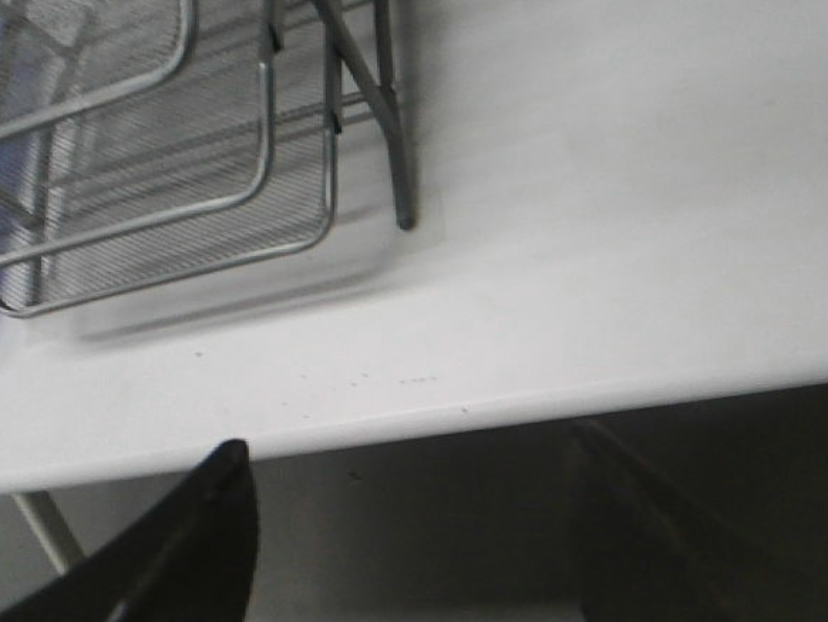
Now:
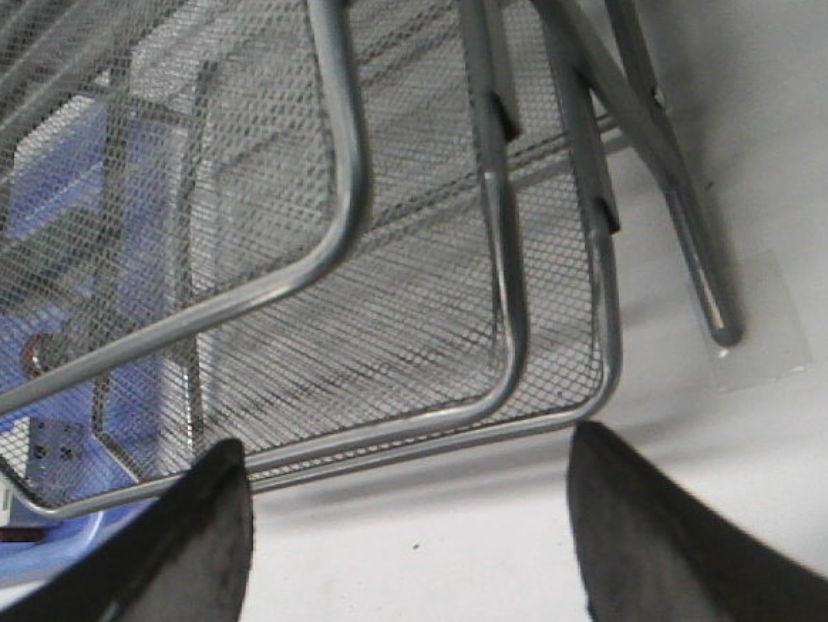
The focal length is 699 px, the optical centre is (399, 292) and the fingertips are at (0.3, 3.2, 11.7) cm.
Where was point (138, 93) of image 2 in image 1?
[32, 17]
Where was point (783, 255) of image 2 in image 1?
[443, 183]
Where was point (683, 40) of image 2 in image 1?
[417, 61]
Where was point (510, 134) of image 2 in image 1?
[276, 48]
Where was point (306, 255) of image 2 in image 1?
[155, 69]
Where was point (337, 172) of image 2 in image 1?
[181, 14]
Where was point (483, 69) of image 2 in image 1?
[268, 9]
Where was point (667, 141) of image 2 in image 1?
[390, 108]
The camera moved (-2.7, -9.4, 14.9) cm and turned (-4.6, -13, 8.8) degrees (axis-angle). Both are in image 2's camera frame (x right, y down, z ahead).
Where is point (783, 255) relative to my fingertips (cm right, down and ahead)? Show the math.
Same point in image 1: (443, 183)
Lens distortion: small
Corrected for the turn = (443, 183) rotated by (4.6, 13, -8.8) degrees = (586, 101)
Disparity in x = 586 - 783 = -197 px
Pixels from centre = 586 - 399 = 187 px
Depth = (focal length * move right - pixels from centre * move ahead) / disparity = (699 * (-2.7) - 187 * 14.9) / (-197) = (-1887.3 - 2786.3) / (-197) = -4673.6 / (-197) = 23.7 cm
Right of the camera ~ 12.8 cm
Down from the camera ~ -1.2 cm
Offset = (right, down, depth) - fingertips = (12.8, -1.2, 23.7) - (0.3, 3.2, 11.7) = (12.5, -4.4, 12.0) cm
Between the fingers? no
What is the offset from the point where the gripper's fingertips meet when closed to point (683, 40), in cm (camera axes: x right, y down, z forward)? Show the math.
Same point in image 1: (417, 61)
Lens distortion: small
Corrected for the turn = (417, 61) rotated by (4.6, 13, -8.8) degrees = (539, -23)
Disparity in x = 539 - 683 = -144 px
Pixels from centre = 539 - 399 = 140 px
Depth = (focal length * move right - pixels from centre * move ahead) / disparity = (699 * (-2.7) - 140 * 14.9) / (-144) = (-1887.3 - 2086) / (-144) = -3973.3 / (-144) = 27.6 cm
Right of the camera ~ 11.1 cm
Down from the camera ~ -9.8 cm
Offset = (right, down, depth) - fingertips = (11.1, -9.8, 27.6) - (0.3, 3.2, 11.7) = (10.8, -13.0, 15.9) cm
Between the fingers? no
